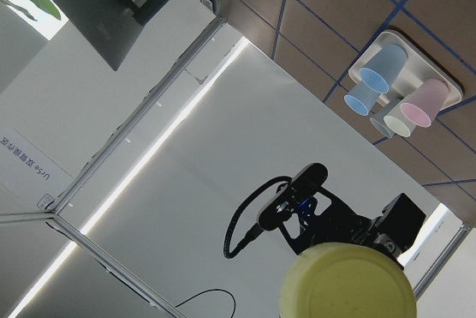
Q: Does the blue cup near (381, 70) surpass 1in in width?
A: yes
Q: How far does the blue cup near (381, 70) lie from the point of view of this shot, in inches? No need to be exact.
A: 33
